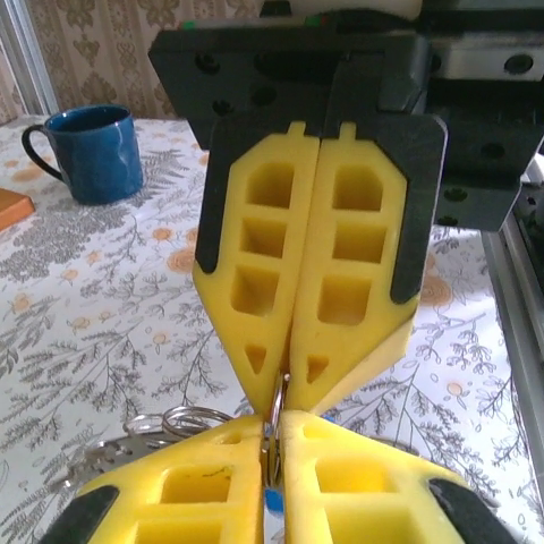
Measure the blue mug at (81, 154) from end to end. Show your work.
Actual size ≈ 11.0 cm
Endpoints: (72, 109), (91, 204)
Size in pixels = √((91 - 72)² + (204 - 109)²) = 97 px
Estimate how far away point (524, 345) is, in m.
0.30
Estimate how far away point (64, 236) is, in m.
0.44
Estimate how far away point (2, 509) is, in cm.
22.8
